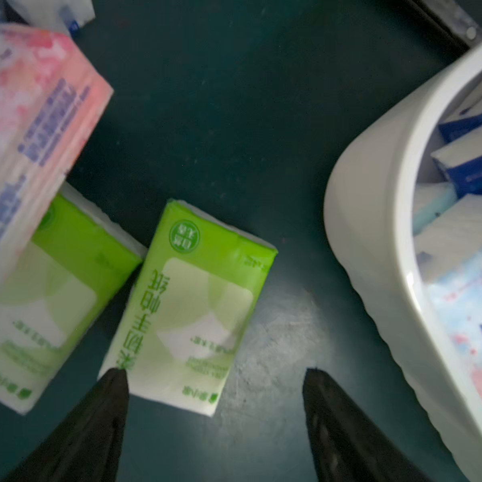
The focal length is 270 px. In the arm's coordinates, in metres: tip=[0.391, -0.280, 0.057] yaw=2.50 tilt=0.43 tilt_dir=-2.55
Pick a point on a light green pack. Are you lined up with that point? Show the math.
Light green pack: at (193, 308)
Where the gripper would land: (211, 360)
Offset right in the picture ≈ -0.007 m
Offset up in the picture ≈ 0.021 m
Picture right, in the arm's axes = (cos(yaw), sin(yaw)) = (cos(2.50), sin(2.50)) = (-0.801, 0.598)
Picture up, in the arm's axes = (-sin(yaw), cos(yaw)) = (-0.598, -0.801)
Move = offset right · picture right + offset up · picture up = -0.007 · (-0.801, 0.598) + 0.021 · (-0.598, -0.801) = (-0.007, -0.021) m
Goal = tip + move = (0.391, -0.280) + (-0.007, -0.021) = (0.384, -0.301) m
Length of the move = √((-0.007)² + (-0.021)²) = 0.022 m
Lined up (within 0.02 m)? 0.022 ≥ 0.02, so no
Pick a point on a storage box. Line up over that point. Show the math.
Storage box: at (374, 258)
Where the gripper would land: (211, 360)
Offset right in the picture ≈ 0.051 m
Offset up in the picture ≈ 0.044 m
Picture right, in the arm's axes = (cos(yaw), sin(yaw)) = (cos(2.50), sin(2.50)) = (-0.801, 0.598)
Picture up, in the arm's axes = (-sin(yaw), cos(yaw)) = (-0.598, -0.801)
Move = offset right · picture right + offset up · picture up = 0.051 · (-0.801, 0.598) + 0.044 · (-0.598, -0.801) = (-0.067, -0.005) m
Goal = tip + move = (0.391, -0.280) + (-0.067, -0.005) = (0.324, -0.285) m
Length of the move = √((-0.067)² + (-0.005)²) = 0.067 m
Lined up before the move (within 0.02 m)? 0.067 ≥ 0.02, so no
